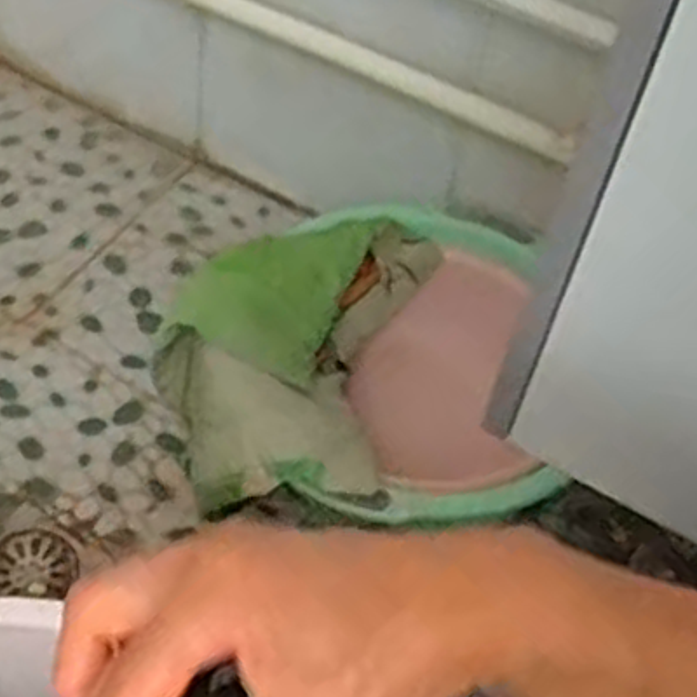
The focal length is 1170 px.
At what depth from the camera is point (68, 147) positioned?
131.2cm

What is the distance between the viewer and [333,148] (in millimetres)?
1204

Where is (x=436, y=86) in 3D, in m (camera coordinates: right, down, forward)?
(0.077, -0.233, 1.063)

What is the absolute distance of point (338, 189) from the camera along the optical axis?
4.046ft

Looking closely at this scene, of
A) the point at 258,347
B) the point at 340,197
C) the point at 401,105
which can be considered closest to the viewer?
the point at 258,347

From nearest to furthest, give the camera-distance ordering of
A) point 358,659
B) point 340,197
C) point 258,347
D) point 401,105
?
1. point 358,659
2. point 258,347
3. point 401,105
4. point 340,197

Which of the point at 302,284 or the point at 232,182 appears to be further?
the point at 232,182

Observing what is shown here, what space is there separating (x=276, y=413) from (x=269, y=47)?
41.0 cm

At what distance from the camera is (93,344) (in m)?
1.13

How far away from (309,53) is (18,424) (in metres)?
0.45

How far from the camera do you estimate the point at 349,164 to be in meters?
1.20

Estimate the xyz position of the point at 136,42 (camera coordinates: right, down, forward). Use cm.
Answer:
(-22.6, -32.7, 123.9)

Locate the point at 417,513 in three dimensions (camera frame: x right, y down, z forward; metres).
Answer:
(0.051, 0.125, 0.902)

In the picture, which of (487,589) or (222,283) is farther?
(222,283)

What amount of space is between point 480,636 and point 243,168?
0.99m

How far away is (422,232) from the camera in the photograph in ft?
3.58

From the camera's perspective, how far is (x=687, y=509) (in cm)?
59.2

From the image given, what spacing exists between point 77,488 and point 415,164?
44.7cm

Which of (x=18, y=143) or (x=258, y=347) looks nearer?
(x=258, y=347)

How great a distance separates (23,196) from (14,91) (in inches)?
7.12

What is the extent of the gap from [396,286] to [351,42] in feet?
0.75

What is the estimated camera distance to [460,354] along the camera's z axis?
3.628 feet

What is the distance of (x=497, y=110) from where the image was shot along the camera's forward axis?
3.393 ft
